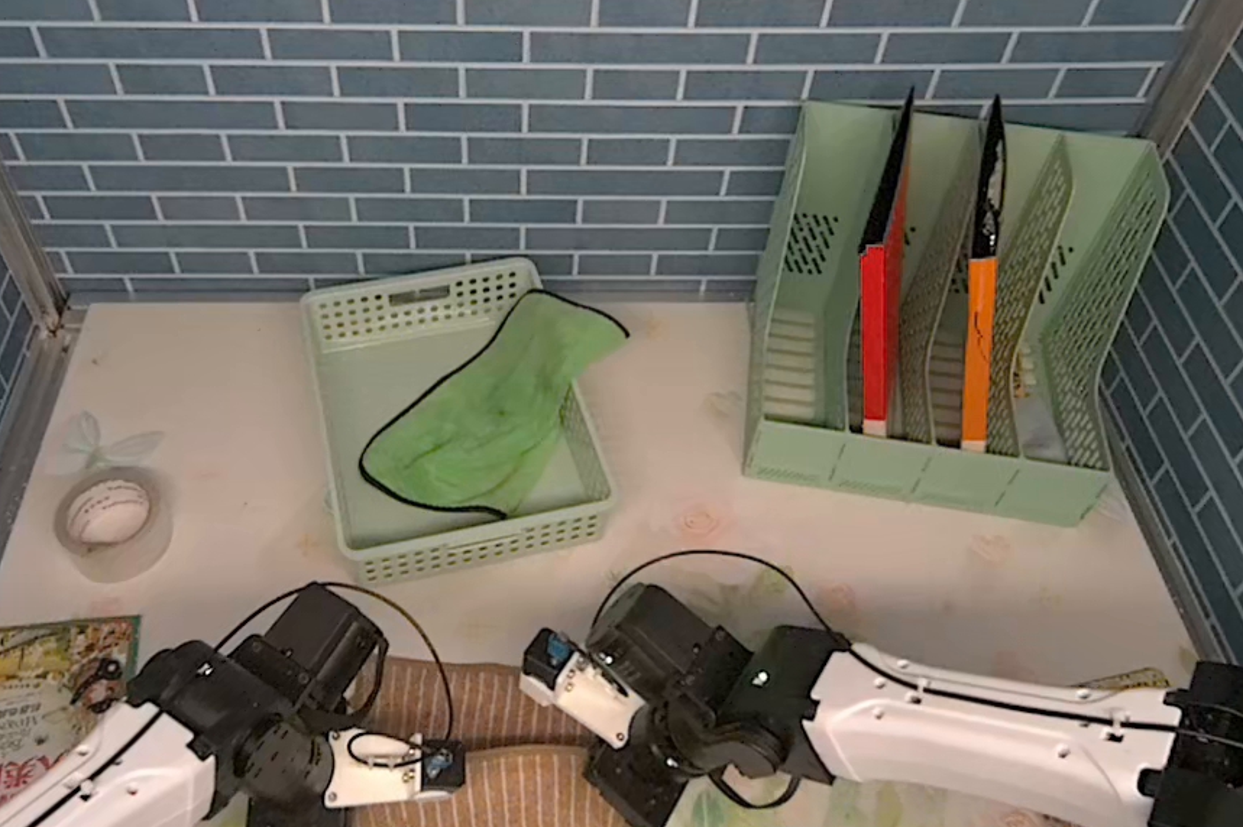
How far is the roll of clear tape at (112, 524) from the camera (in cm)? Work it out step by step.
Edges: (52, 524), (171, 524)
True size: about 11.6 cm
Size in the image = 171 - 52 = 119 px
Focal length: about 1070 px
Depth = focal length * true size / size in the image = 1070 * 11.6 / 119 = 104.3 cm
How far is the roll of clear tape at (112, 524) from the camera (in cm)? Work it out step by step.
Edges: (112, 467), (112, 580)
True size: about 10.7 cm
Size in the image = 580 - 467 = 113 px
Depth = focal length * true size / size in the image = 1070 * 10.7 / 113 = 101.3 cm
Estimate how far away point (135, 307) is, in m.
1.26
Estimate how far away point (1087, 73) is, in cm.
104.6
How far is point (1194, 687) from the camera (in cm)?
48.3
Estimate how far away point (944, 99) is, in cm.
106.8
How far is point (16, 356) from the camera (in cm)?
122.9
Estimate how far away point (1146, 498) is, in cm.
112.0
